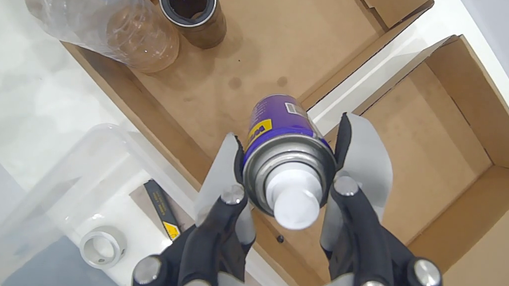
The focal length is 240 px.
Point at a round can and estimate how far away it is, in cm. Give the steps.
Pixel: (282, 135)
Opposite edges: (245, 154), (333, 154)
Size in the image = 333 − 245 = 88 px
True size ≈ 3.7 cm
Depth = focal length × true size / size in the image = 240 × 3.7 / 88 = 10.1 cm
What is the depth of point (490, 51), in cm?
33.0
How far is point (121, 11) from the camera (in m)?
0.15
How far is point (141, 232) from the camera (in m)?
0.29
